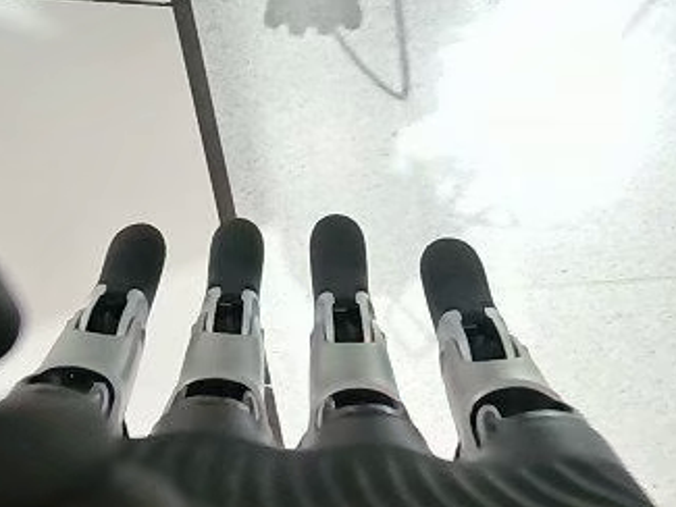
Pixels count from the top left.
**Distance of the point at (73, 102) from camera < 50 centimeters? Answer yes or no.**
Yes.

**Distance of the point at (635, 30) from camera < 100 centimeters? Answer yes or no.**
Yes.

**Distance of the point at (660, 248) from camera < 24 centimeters? Answer yes or no.**
No.

**Distance of the point at (558, 381) from camera < 110 centimeters? Answer yes or no.**
Yes.

**Distance of the point at (479, 150) from camera < 40 centimeters? Answer yes or no.**
No.

**Distance of the point at (348, 136) from camera < 100 centimeters? Answer yes or no.**
Yes.

